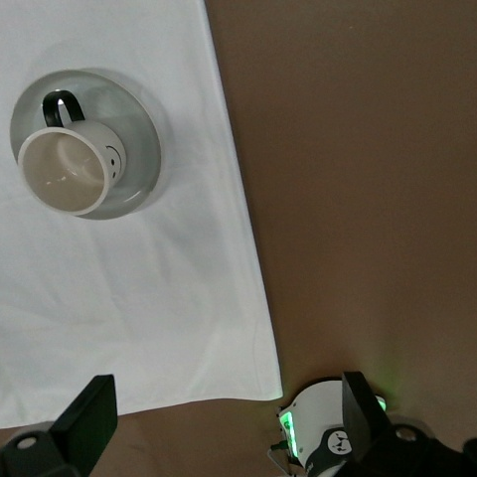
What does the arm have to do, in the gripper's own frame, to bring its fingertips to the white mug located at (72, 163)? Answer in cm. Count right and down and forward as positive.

[-22.2, -11.9, 34.8]

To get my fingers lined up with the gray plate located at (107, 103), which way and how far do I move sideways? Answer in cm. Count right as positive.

-16.2

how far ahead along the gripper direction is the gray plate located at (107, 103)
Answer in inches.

12.5

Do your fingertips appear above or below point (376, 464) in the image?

above

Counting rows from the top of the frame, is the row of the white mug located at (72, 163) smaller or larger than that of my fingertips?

smaller

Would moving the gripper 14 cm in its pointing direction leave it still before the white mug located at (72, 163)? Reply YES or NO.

YES

